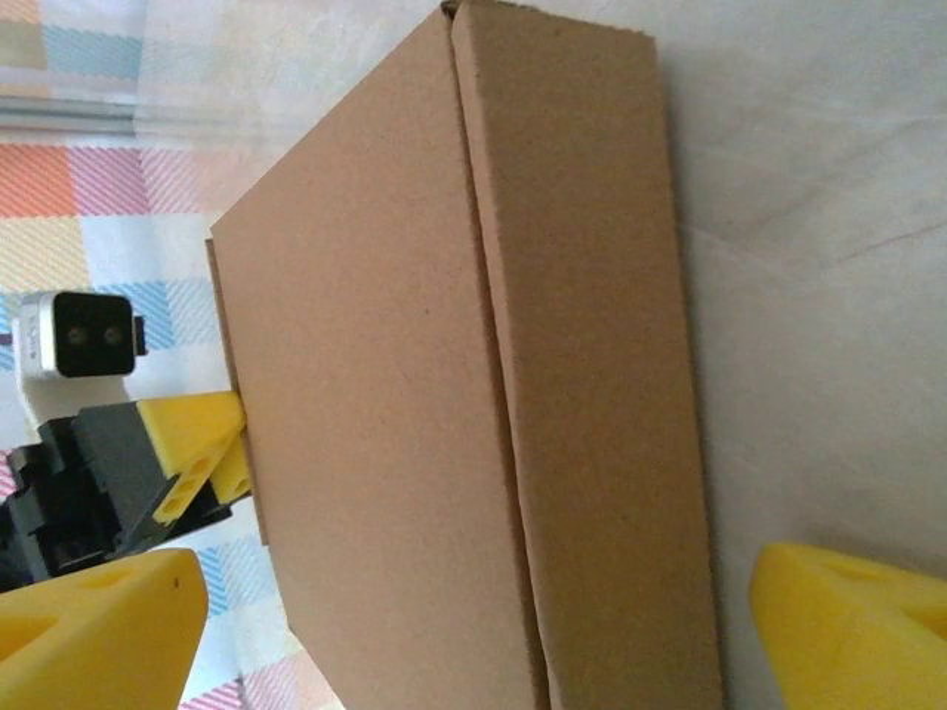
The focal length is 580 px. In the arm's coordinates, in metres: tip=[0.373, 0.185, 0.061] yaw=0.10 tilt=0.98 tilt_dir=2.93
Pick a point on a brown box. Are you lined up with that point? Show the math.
Brown box: pixel (449, 277)
Going straight down, the gripper lands at: (492, 569)
Offset right in the image ≈ -0.008 m
Offset up in the image ≈ 0.047 m
Image right, in the arm's axes = (cos(yaw), sin(yaw)) = (cos(0.10), sin(0.10)) = (0.995, 0.100)
Image up, in the arm's axes = (-sin(yaw), cos(yaw)) = (-0.100, 0.995)
Move = offset right × image right + offset up × image up = -0.008 × (0.995, 0.100) + 0.047 × (-0.100, 0.995) = (-0.013, 0.046) m
New position = tip + move = (0.373, 0.185) + (-0.013, 0.046) = (0.360, 0.231) m
Distance to move = √((-0.013)² + 0.046²) = 0.048 m
Lined up (within 0.02 m)? 0.048 ≥ 0.02, so no
